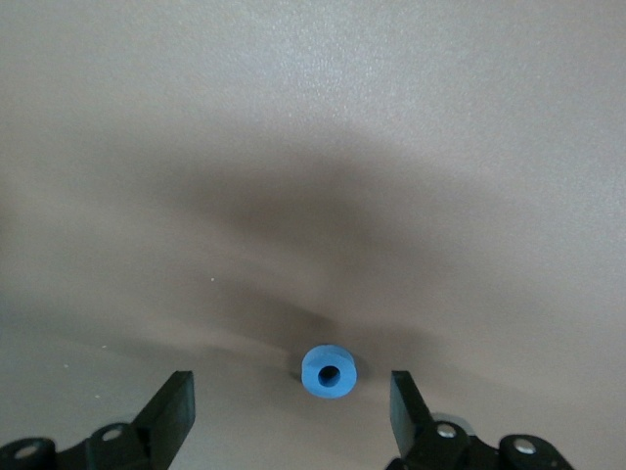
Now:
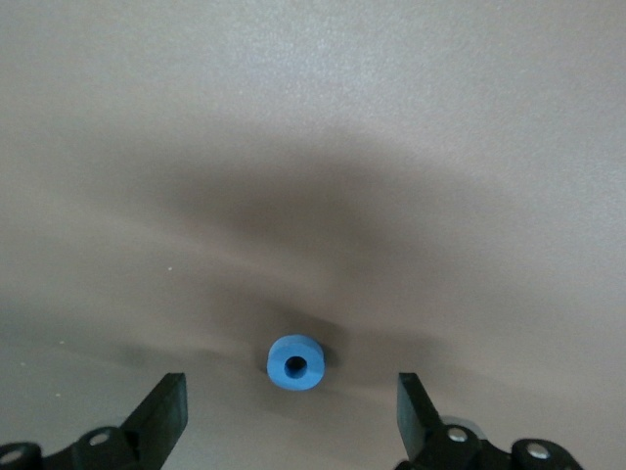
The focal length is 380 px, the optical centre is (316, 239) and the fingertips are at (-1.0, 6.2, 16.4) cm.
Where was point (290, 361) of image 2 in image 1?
[324, 370]
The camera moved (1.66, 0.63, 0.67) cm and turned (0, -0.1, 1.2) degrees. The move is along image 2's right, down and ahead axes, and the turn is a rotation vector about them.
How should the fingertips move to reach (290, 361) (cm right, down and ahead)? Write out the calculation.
Match in image 1: (324, 370)
Lens distortion: small
With the camera's turn undone = (324, 370) rotated by (0, 0.1, -1.2) degrees = (327, 370)
Shift in x = 327 - 290 = 37 px
Pixels from centre = 327 - 316 = 11 px
Depth = (focal length * move right - pixels from centre * move ahead) / shift = (380 * 1.66 - 11 * 0.67) / 37 = (630.8 - 7.37) / 37 = 623.43 / 37 = 16.8 cm
Right of the camera = (x - centre x) * depth / focal length = (290 - 316) * 16.8 / 380 = -1.1 cm
Down from the camera = (y - centre y) * depth / focal length = (361 - 239) * 16.8 / 380 = 5.4 cm
Offset = (right, down, depth) - fingertips = (-1.1, 5.4, 16.8) - (-1.0, 6.2, 16.4) = (-0.1, -0.8, 0.4) cm
Between the fingers? maybe
